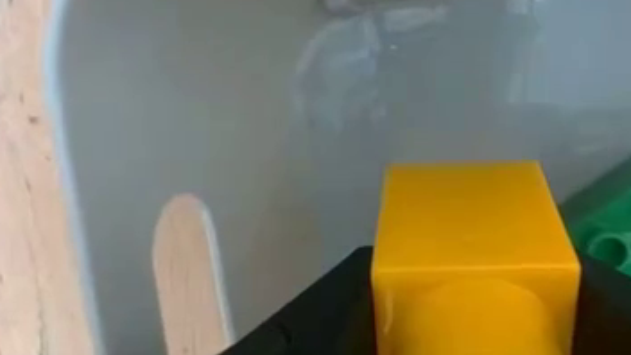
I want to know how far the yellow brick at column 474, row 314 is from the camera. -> about 0.078 metres
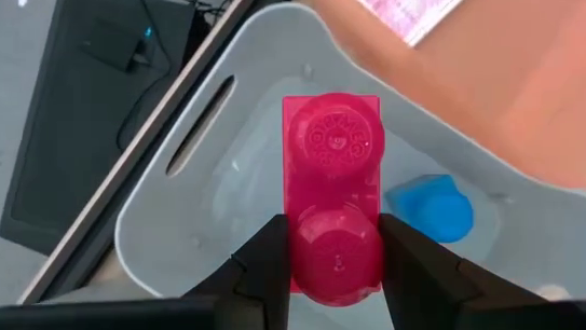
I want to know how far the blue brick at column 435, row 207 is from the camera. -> about 0.168 metres
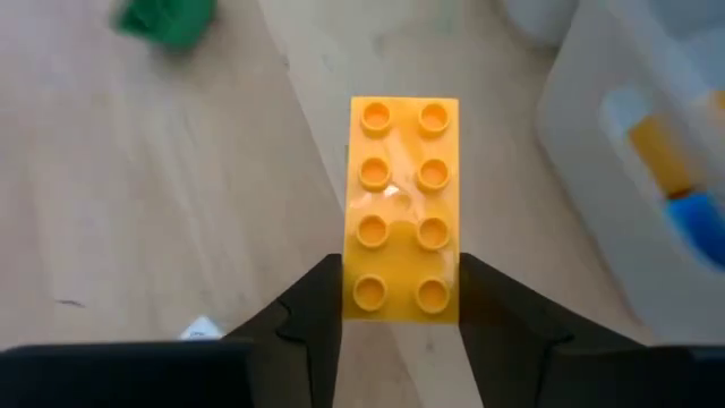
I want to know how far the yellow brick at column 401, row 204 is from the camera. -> about 0.097 metres
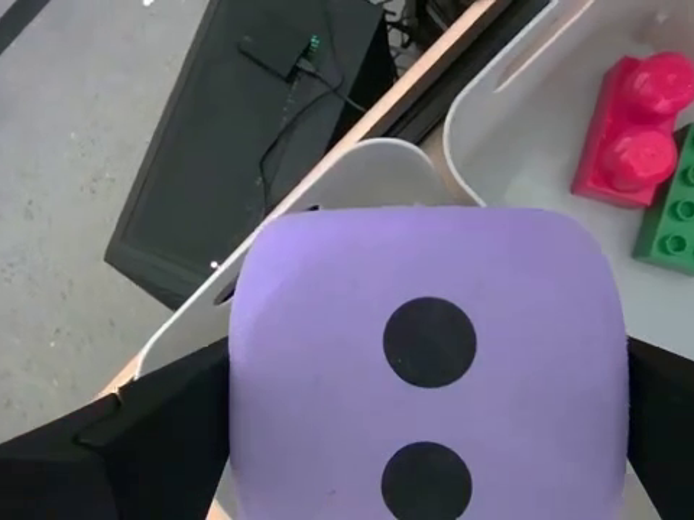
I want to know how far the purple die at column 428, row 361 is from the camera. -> about 0.086 metres
